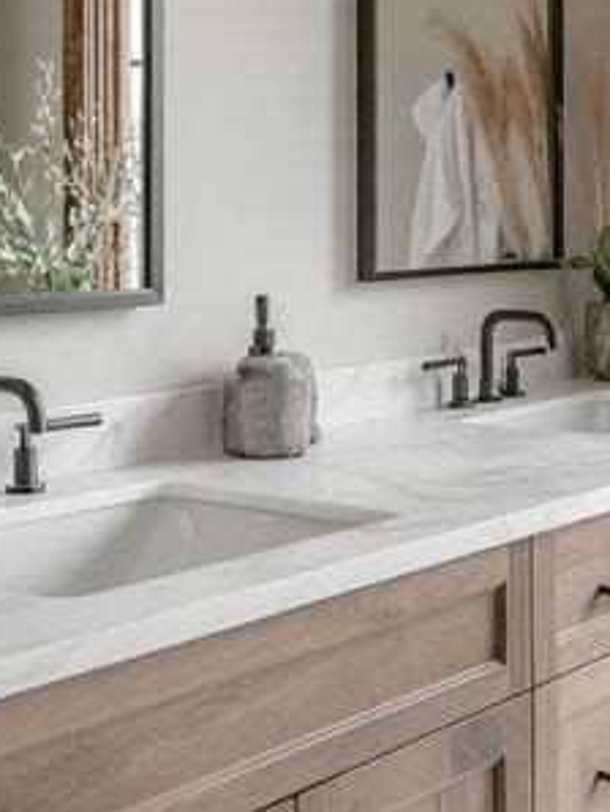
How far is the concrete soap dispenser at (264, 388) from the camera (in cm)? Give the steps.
Endpoints: (264, 294), (264, 461)
Actual size ≈ 22.6 cm
Apparent size = 461 - 294 = 167 px
Focal length ≈ 1670 px
Depth = focal length * actual size / apparent size = 1670 * 22.6 / 167 = 226.0 cm
